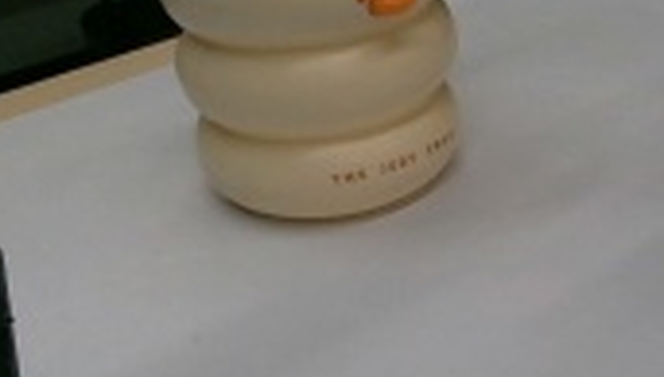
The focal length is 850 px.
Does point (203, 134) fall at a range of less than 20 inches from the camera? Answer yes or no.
Yes.
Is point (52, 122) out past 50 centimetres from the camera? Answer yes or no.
No.
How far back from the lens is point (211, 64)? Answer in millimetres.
290
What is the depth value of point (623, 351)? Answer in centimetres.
23.1
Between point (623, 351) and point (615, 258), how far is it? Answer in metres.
0.047
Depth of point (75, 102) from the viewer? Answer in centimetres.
44.2
